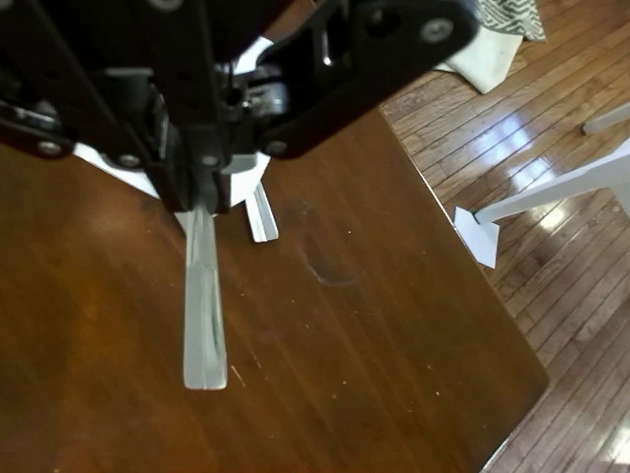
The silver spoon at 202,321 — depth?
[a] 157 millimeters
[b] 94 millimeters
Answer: [a]
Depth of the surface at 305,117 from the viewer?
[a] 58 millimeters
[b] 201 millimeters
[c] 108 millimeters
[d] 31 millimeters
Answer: [c]
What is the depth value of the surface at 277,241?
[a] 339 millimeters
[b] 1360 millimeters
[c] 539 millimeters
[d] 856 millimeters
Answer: [a]
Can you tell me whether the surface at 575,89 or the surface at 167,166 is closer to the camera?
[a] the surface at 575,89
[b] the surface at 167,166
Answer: [b]
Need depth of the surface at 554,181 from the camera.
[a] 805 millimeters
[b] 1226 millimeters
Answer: [b]
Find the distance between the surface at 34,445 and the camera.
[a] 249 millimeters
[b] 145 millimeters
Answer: [a]
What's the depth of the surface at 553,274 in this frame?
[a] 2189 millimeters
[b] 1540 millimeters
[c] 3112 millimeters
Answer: [b]
